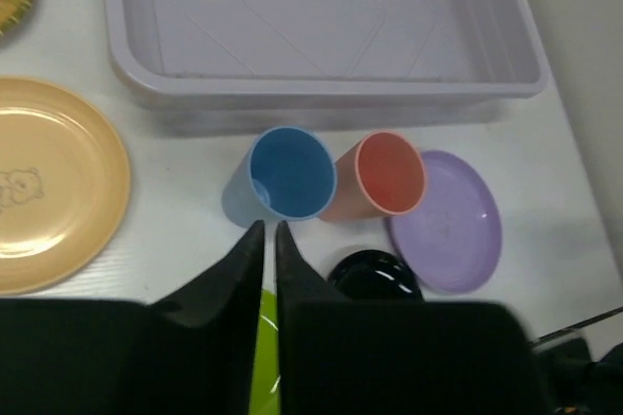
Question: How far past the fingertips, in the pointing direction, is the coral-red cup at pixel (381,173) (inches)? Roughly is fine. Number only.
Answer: 8

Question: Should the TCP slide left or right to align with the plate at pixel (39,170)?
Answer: left

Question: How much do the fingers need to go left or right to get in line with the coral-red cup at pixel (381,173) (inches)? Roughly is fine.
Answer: 4 to the right

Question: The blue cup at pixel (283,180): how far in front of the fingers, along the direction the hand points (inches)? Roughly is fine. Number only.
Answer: 8

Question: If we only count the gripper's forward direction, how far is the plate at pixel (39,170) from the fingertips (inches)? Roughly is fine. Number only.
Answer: 7

